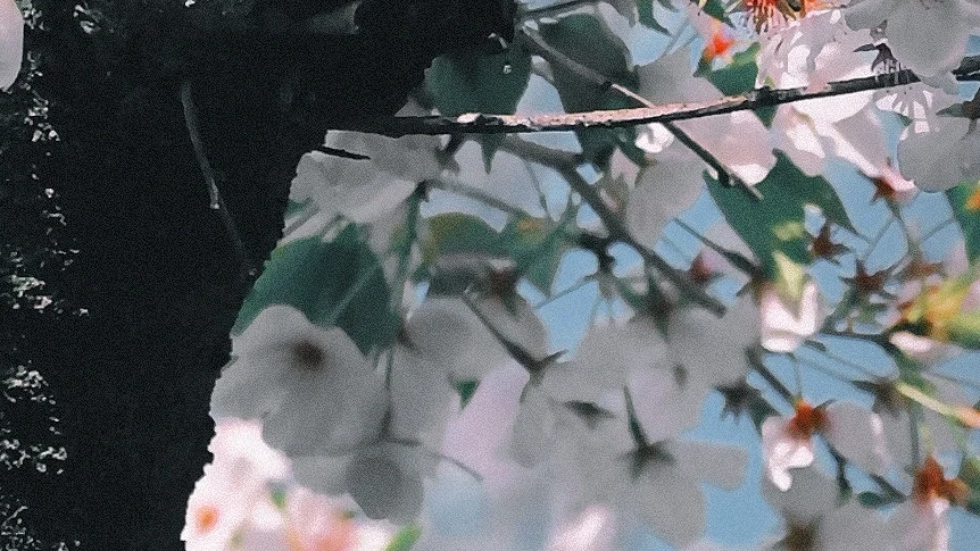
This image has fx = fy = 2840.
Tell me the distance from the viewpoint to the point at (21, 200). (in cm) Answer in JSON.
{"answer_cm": 64.4}
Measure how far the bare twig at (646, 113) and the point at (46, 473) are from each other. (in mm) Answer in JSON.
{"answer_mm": 165}
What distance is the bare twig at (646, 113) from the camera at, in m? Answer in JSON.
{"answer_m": 0.676}
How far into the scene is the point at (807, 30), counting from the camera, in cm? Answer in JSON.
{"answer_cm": 72.0}
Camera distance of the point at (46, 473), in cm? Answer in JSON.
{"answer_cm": 64.4}
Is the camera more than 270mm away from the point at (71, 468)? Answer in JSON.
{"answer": true}
